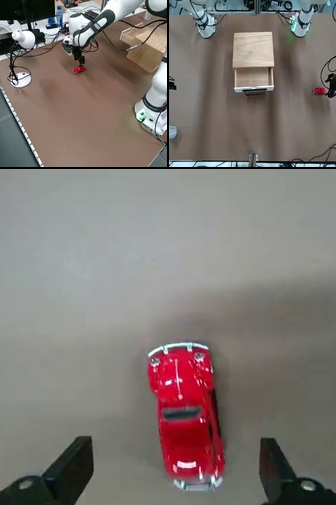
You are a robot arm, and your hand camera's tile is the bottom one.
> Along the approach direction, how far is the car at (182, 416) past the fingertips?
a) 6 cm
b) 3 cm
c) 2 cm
b
